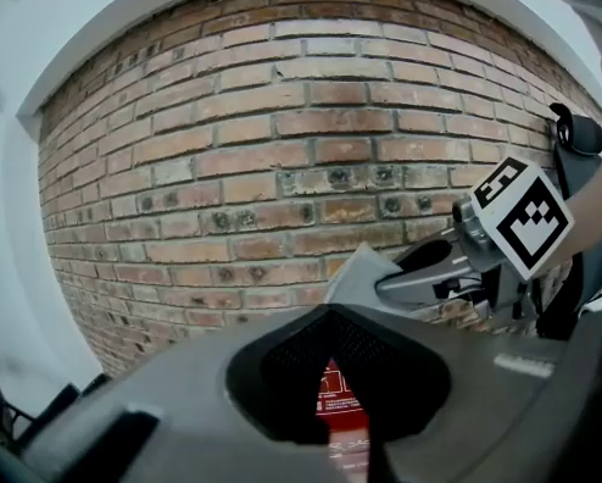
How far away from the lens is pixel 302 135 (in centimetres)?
31.3

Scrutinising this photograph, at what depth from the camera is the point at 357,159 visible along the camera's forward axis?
315 mm

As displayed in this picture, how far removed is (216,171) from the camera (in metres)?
0.341

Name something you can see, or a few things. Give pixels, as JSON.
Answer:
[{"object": "box", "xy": [339, 399]}]

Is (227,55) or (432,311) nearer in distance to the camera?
(227,55)

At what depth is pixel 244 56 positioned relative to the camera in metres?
0.269

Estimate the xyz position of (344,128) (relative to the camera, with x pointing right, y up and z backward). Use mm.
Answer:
(79, 214, -302)

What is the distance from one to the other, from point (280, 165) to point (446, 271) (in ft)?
1.021

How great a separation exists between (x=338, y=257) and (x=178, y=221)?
35.7 cm

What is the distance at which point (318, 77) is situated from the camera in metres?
0.276

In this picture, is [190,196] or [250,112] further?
[190,196]

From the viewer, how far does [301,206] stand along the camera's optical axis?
0.349 metres

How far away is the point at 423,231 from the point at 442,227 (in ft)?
0.175

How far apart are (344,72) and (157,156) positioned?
44.2 centimetres

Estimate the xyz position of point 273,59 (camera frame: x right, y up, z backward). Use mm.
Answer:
(-68, 365, -269)

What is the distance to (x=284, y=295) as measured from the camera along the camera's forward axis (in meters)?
0.405

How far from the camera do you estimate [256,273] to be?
394mm

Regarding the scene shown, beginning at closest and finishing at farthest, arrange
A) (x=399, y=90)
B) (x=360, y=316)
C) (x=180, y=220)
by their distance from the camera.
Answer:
(x=360, y=316)
(x=399, y=90)
(x=180, y=220)
